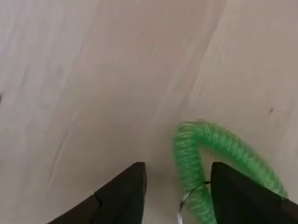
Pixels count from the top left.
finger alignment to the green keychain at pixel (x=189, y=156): Right by 0.6 cm, then up by 1.2 cm
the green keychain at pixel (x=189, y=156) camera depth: 9.9 cm
